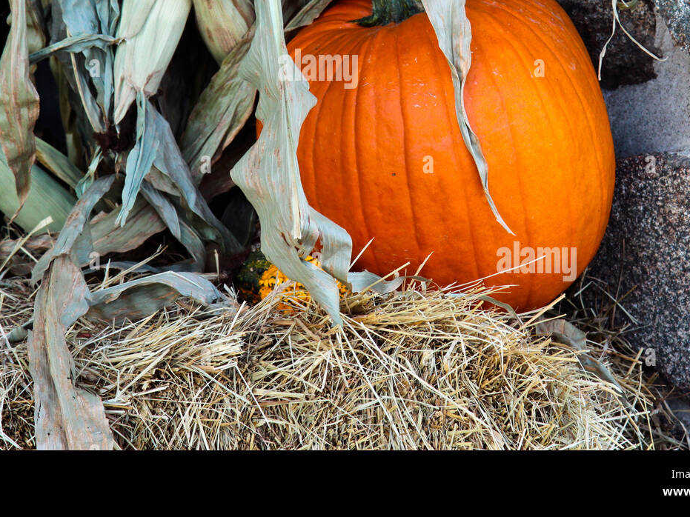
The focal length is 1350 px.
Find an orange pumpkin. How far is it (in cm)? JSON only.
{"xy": [427, 157], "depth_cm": 120.2}
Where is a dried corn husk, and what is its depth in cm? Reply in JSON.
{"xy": [153, 15], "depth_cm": 125.6}
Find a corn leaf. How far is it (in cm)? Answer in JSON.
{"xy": [279, 98], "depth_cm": 109.5}
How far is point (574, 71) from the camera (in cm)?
124.4
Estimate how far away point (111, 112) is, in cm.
126.7
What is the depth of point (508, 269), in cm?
123.0
